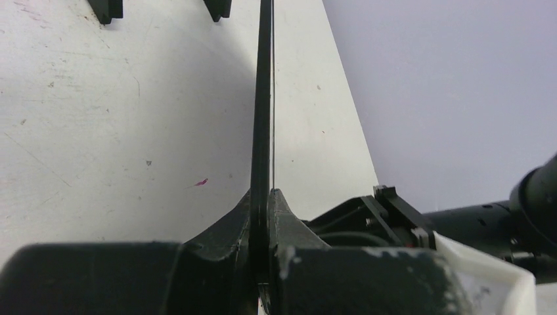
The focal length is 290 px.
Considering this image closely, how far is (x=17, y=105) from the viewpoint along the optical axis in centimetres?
18.1

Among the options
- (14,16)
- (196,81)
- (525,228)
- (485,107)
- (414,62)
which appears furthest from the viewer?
(414,62)

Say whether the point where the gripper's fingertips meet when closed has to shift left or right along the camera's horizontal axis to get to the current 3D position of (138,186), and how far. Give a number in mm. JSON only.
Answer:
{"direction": "left", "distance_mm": 107}

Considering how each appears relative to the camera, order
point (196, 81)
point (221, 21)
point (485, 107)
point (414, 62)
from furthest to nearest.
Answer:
point (414, 62), point (485, 107), point (221, 21), point (196, 81)

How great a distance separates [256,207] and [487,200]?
2.278 ft

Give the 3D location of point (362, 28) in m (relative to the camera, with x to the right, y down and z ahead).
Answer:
(0.212, -0.330, 0.703)

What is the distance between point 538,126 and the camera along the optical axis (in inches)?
21.44

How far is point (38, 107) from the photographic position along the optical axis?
0.190 m

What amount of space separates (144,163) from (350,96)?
56.6 cm

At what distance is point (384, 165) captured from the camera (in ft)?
2.388

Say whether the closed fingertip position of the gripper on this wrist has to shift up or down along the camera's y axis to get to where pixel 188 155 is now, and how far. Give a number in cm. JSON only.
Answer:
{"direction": "up", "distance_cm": 2.3}

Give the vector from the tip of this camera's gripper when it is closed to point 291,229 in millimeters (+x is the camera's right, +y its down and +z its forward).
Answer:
(10, 5, -59)

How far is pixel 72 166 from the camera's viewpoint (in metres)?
0.197

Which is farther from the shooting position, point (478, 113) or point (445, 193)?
point (445, 193)

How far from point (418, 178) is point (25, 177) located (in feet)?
2.343

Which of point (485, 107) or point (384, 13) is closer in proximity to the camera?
point (485, 107)

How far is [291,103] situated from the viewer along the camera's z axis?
0.461 m

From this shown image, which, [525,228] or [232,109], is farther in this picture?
[232,109]

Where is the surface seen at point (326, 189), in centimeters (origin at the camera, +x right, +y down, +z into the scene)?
(8.5, 4.9, 48.2)

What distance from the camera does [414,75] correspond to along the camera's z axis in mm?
653

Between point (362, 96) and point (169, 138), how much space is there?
58.3 cm

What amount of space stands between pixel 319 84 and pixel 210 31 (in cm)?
27.8

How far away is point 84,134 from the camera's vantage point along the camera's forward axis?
0.681ft

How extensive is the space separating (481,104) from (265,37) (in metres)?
0.635

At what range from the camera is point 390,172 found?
2.368 ft

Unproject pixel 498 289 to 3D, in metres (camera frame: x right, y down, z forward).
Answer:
(0.086, 0.050, 0.109)

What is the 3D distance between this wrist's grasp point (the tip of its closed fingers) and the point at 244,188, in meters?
0.181
